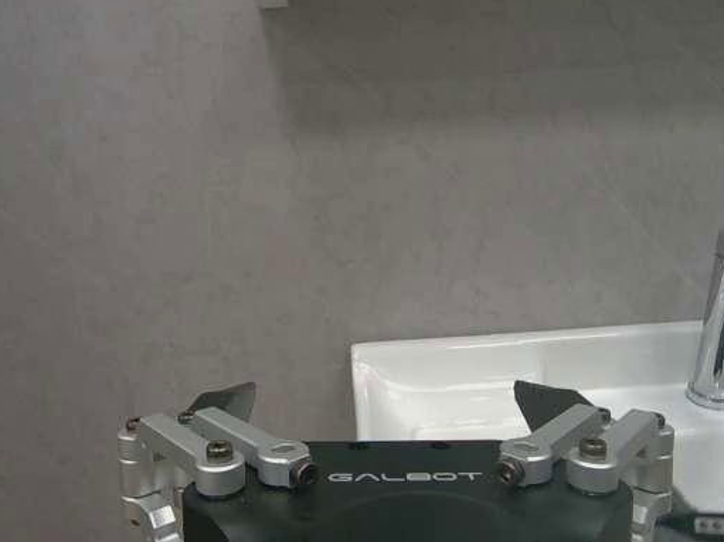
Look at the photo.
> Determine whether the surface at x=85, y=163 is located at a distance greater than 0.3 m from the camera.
Yes
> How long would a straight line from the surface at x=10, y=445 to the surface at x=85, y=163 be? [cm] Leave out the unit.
35.6
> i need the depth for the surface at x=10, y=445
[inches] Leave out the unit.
26.1
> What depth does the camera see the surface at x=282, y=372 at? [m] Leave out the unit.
0.655
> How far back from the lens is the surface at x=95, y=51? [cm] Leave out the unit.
56.0
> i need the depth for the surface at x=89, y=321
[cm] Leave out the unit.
63.0
